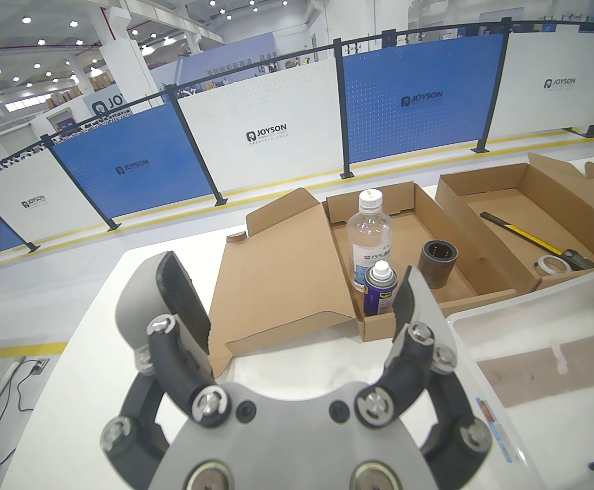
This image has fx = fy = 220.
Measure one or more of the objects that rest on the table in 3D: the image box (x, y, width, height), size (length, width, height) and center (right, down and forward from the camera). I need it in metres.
open cardboard box: [209, 188, 147, 188], [0.337, 0.255, 0.088], [-0.053, 0.038, 0.436] m

